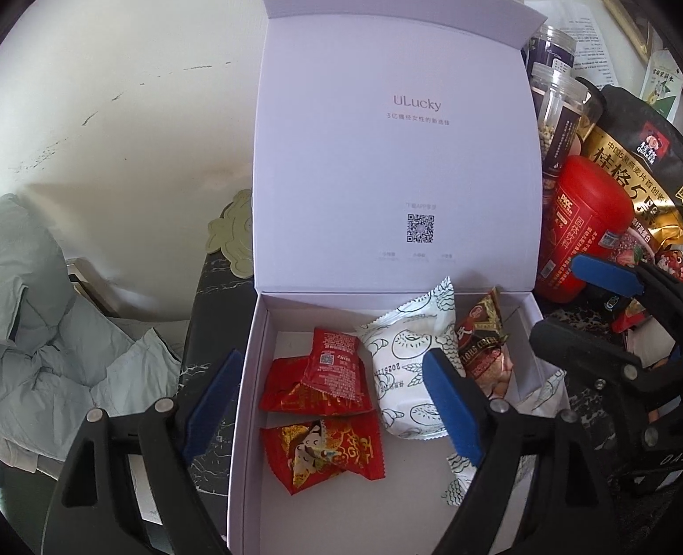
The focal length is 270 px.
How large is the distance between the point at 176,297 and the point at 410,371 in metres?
0.57

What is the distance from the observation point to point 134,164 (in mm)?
291

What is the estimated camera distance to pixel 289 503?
0.448 ft

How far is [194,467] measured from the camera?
14.8 centimetres

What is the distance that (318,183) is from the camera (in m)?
0.17

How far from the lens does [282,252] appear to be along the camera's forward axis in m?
0.18

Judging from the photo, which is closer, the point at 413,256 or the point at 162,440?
the point at 162,440

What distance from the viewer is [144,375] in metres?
0.39

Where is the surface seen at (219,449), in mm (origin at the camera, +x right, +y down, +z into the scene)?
(-93, 133, 161)

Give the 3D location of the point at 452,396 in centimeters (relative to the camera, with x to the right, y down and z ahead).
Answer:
(3.9, 4.2, 8.2)

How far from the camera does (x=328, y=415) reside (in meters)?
0.17

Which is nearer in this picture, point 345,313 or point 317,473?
point 317,473

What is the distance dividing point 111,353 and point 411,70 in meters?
0.69

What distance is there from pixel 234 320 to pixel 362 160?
0.18m

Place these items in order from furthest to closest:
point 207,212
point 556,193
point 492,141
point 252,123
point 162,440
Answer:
point 207,212 > point 252,123 > point 556,193 > point 492,141 > point 162,440

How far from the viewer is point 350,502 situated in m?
0.14

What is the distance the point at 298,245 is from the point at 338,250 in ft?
0.09

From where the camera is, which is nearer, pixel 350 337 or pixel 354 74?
pixel 354 74

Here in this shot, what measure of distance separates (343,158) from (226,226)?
0.21 meters

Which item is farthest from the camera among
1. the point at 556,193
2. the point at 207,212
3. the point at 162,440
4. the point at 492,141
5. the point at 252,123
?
the point at 207,212

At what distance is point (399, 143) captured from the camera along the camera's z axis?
161mm

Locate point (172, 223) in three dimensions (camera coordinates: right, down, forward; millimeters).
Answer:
(-285, -92, 385)

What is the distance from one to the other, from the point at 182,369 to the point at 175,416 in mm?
173
